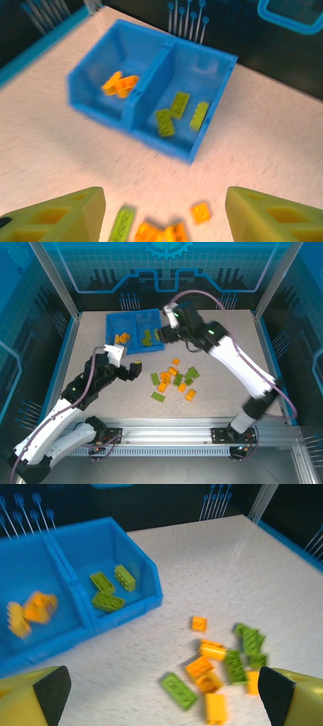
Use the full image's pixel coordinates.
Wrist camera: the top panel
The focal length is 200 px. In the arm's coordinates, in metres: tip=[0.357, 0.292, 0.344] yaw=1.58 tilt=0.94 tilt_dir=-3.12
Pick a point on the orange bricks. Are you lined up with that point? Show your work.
Orange bricks: at (120, 83)
Going straight down, the gripper lands at: (167, 219)
Offset right in the picture ≈ -0.112 m
Offset up in the picture ≈ 0.299 m
Picture right, in the arm's axes = (cos(yaw), sin(yaw)) = (cos(1.58), sin(1.58)) = (-0.009, 1.000)
Picture up, in the arm's axes = (-sin(yaw), cos(yaw)) = (-1.000, -0.009)
Move = offset right × picture right + offset up × picture up = -0.112 × (-0.009, 1.000) + 0.299 × (-1.000, -0.009) = (-0.298, -0.115) m
New position = tip + move = (0.357, 0.292) + (-0.298, -0.115) = (0.059, 0.177) m
Length of the move = √((-0.298)² + (-0.115)²) = 0.319 m
Lined up (within 0.02 m)? 0.319 ≥ 0.02, so no
